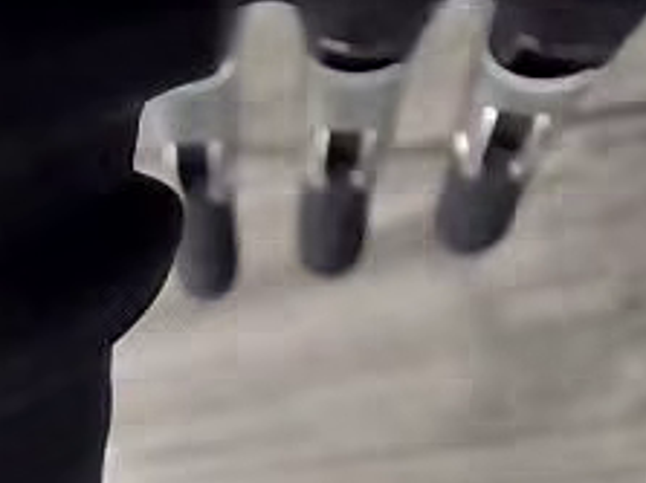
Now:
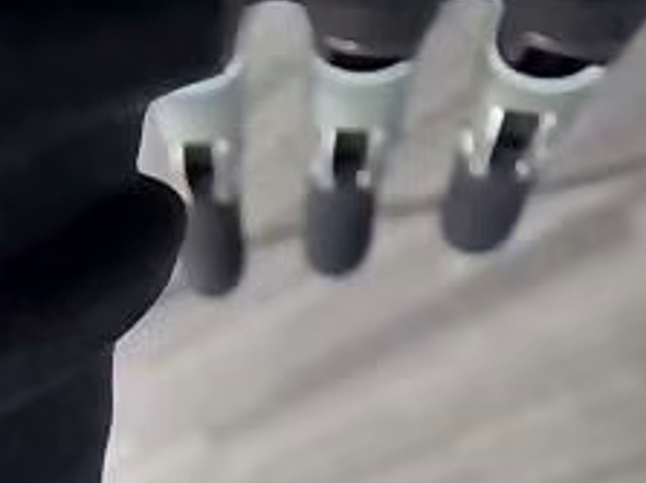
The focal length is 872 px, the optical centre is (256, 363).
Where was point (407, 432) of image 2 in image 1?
[255, 350]
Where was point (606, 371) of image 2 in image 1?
[434, 332]
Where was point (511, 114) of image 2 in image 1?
on the gripper
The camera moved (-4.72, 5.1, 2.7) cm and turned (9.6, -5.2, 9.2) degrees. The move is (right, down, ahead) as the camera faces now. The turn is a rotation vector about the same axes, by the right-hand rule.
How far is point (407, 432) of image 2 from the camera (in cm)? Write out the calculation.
Same point in image 1: (255, 350)
Lens distortion: small
With the camera's turn undone = (255, 350) rotated by (-9.6, 5.2, -9.2) degrees = (344, 491)
Disparity in x = 344 - 407 = -63 px
Pixels from centre = 344 - 256 = 88 px
Depth = (focal length · move right - pixels from centre · move ahead) / disparity = (872 · (-4.72) - 88 · 2.7) / (-63) = (-4115.84 - 237.6) / (-63) = -4353.44 / (-63) = 69.1 cm
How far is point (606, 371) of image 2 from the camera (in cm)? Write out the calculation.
Same point in image 1: (434, 332)
Lens distortion: small
With the camera's turn undone = (434, 332) rotated by (-9.6, 5.2, -9.2) degrees = (524, 444)
Disparity in x = 524 - 606 = -82 px
Pixels from centre = 524 - 256 = 268 px
Depth = (focal length · move right - pixels from centre · move ahead) / disparity = (872 · (-4.72) - 268 · 2.7) / (-82) = (-4115.84 - 723.6) / (-82) = -4839.44 / (-82) = 59.0 cm
